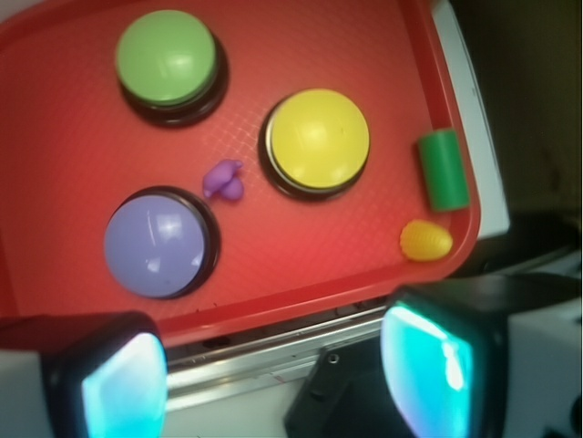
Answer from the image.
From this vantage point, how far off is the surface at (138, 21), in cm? 21.0 centimeters.
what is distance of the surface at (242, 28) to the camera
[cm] 24.4 centimeters.
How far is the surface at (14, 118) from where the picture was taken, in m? 0.230 meters.
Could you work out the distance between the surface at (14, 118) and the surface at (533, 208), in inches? 18.2 inches.
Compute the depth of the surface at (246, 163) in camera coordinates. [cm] 24.2 centimeters.
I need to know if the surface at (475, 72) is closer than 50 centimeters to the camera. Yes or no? Yes.
